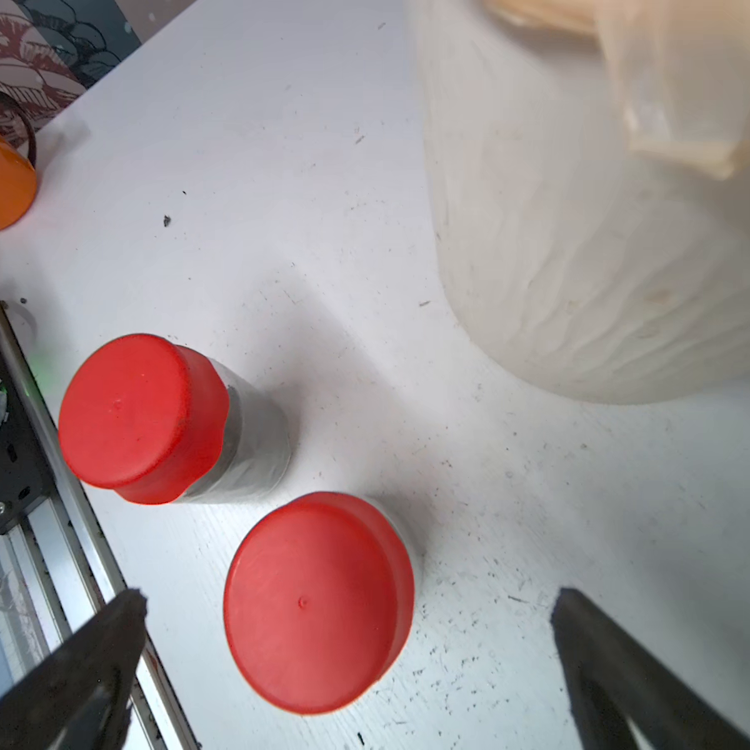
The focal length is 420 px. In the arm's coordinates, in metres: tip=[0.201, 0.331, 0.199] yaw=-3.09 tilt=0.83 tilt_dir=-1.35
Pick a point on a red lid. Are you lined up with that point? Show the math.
Red lid: pixel (320, 579)
Going straight down, the gripper lands at: (376, 585)
Gap right in the image ~ -0.020 m
Gap up in the image ~ 0.002 m
Image right, in the arm's axes = (cos(yaw), sin(yaw)) = (cos(-3.09), sin(-3.09)) = (-0.999, -0.052)
Image up, in the arm's axes = (-sin(yaw), cos(yaw)) = (0.052, -0.999)
Move = gap right * image right + gap up * image up = -0.020 * (-0.999, -0.052) + 0.002 * (0.052, -0.999) = (0.020, -0.001) m
Goal = tip + move = (0.201, 0.331) + (0.020, -0.001) = (0.221, 0.330) m
Distance to move = sqrt(0.020**2 + (-0.001)**2) = 0.02002 m
Lined up (within 0.02 m)? 0.02002 >= 0.02, so no
